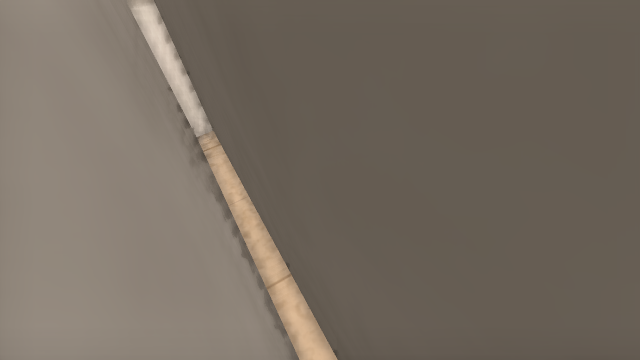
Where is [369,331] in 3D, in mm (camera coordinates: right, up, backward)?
(50, -154, -297)

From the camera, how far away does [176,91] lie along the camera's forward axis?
148.5 centimetres

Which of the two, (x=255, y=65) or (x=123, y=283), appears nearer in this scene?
(x=123, y=283)

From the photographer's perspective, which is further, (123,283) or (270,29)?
(270,29)

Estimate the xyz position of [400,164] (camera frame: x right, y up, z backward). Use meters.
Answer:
(0.031, 0.006, -0.112)

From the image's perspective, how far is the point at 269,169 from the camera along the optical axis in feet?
1.372

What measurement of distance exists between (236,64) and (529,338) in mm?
310

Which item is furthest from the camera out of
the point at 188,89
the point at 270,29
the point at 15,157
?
the point at 188,89

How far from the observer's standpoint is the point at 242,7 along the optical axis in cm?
20.1

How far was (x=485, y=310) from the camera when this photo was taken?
0.105 meters

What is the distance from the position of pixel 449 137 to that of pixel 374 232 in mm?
93

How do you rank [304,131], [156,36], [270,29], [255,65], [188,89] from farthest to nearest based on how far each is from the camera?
1. [188,89]
2. [156,36]
3. [255,65]
4. [304,131]
5. [270,29]

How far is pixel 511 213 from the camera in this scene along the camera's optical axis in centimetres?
7.6

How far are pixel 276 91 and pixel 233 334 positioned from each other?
0.172 meters

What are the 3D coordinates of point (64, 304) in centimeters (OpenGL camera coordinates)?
(-5.3, -2.6, -6.0)

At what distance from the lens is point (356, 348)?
43.1 centimetres

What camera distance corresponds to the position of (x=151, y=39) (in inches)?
51.04

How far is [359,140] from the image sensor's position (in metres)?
0.134

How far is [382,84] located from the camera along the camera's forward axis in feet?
0.329

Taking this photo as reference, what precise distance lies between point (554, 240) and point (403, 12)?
0.068 meters

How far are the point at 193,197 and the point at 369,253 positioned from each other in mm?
223

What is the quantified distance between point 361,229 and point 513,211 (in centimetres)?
11.4

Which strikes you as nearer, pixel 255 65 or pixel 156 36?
pixel 255 65
